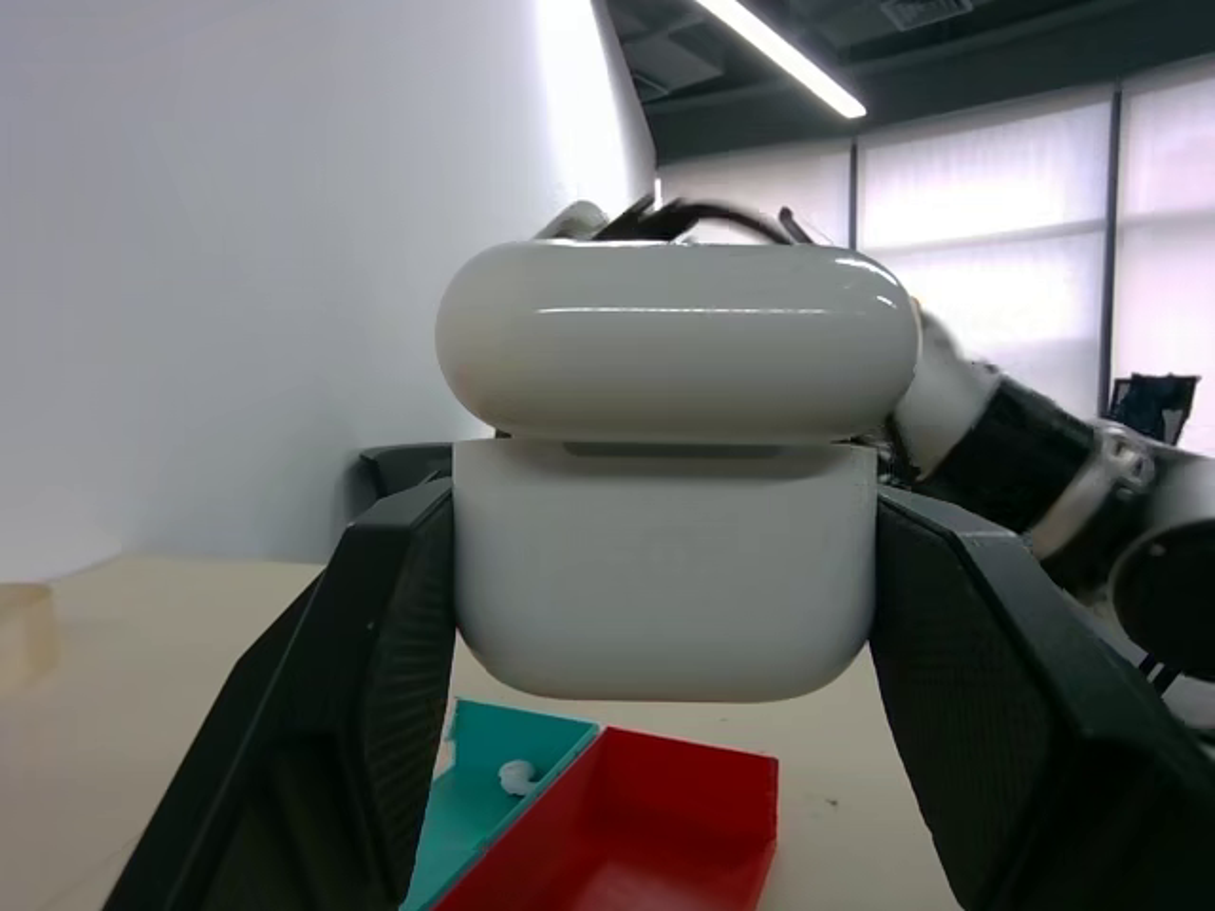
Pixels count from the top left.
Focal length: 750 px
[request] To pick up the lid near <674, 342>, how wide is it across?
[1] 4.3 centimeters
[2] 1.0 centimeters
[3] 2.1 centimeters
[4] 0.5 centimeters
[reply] [3]
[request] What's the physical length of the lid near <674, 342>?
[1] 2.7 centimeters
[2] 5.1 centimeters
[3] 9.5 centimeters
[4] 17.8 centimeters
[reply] [2]
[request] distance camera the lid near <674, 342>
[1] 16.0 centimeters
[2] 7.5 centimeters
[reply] [2]
